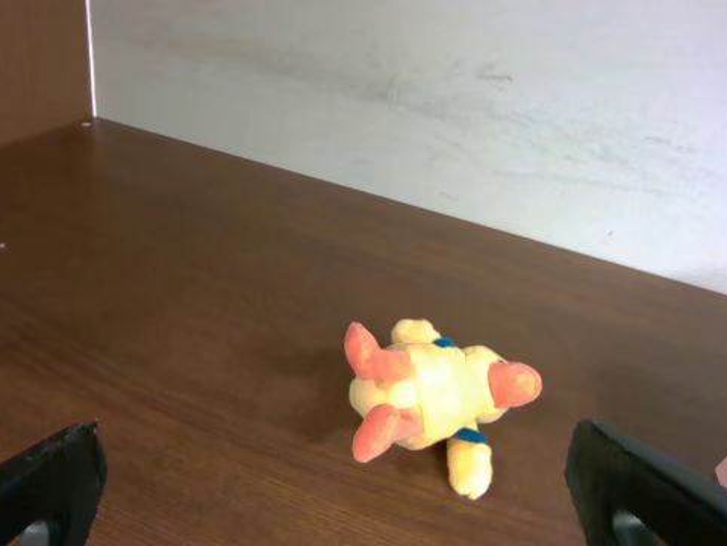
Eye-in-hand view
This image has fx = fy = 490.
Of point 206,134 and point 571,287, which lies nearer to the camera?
Point 571,287 is closer.
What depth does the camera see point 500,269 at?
53.8 cm, roughly.
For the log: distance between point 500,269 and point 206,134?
roughly 42.7 cm
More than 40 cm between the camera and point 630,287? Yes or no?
yes
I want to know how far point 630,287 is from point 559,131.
Approximately 19.1 cm.
